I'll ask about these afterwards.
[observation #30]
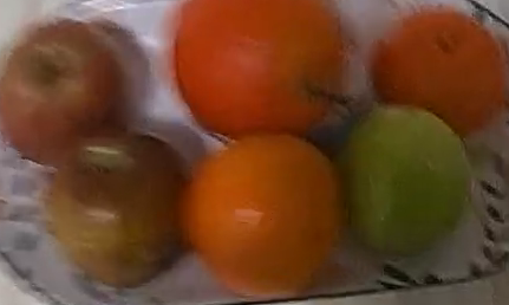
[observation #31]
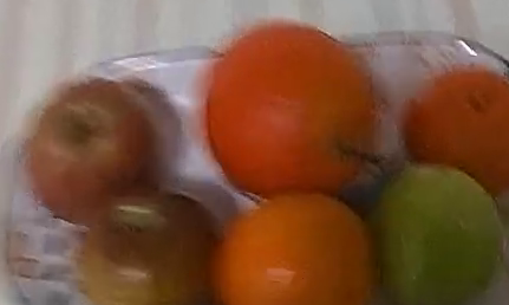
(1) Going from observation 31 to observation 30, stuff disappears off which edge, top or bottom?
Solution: top
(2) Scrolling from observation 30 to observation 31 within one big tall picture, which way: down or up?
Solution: up
